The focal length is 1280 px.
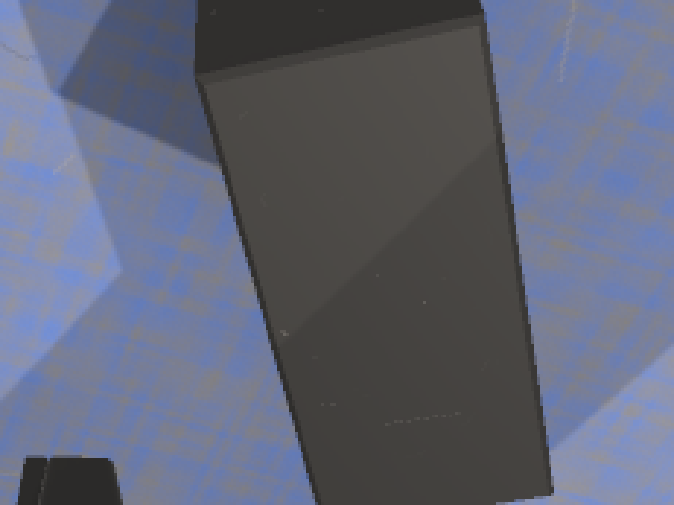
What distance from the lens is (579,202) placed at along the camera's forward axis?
0.225m

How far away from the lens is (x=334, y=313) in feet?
0.459

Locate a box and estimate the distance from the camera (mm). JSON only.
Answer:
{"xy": [366, 164], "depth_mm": 129}

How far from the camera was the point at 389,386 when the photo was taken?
0.481 feet

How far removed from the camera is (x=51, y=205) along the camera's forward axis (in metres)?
0.217

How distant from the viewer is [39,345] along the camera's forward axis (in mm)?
235
